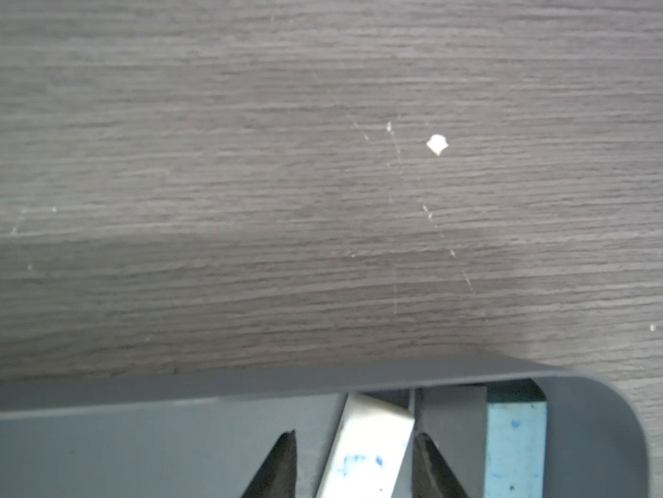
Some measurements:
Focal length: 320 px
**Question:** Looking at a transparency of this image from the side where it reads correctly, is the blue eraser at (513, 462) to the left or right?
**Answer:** Right.

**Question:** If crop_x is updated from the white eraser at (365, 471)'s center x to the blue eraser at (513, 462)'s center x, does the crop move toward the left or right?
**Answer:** Right.

